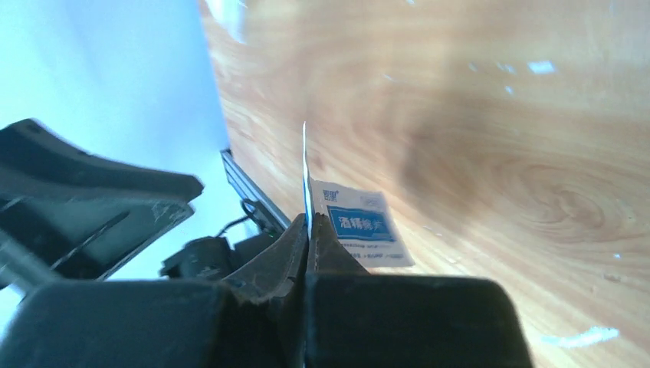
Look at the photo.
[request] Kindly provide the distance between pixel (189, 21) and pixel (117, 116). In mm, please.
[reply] 206
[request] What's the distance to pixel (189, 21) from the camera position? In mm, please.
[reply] 565
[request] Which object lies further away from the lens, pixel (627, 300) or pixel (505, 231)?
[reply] pixel (505, 231)
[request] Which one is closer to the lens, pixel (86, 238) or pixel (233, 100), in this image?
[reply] pixel (86, 238)
